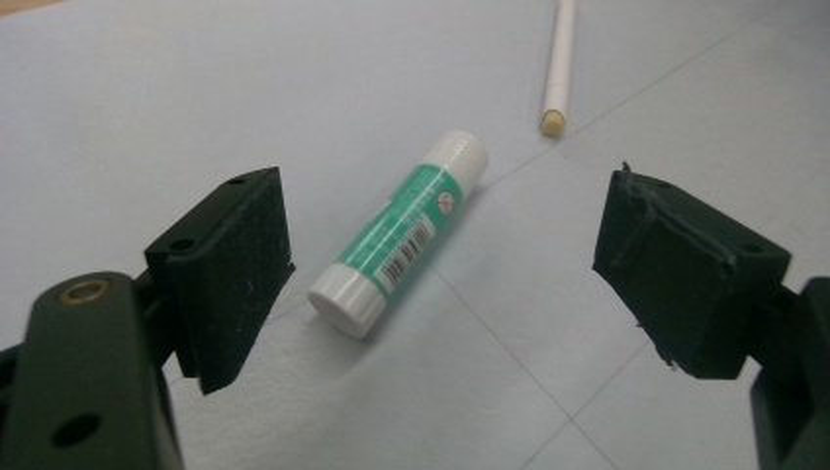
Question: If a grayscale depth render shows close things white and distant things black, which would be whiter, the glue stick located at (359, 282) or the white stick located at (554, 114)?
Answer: the glue stick

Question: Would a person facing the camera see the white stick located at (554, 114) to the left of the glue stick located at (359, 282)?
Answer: yes

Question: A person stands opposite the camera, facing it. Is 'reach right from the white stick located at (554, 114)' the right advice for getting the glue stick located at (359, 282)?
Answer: yes

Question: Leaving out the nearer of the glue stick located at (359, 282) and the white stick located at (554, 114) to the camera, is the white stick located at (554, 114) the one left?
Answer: yes

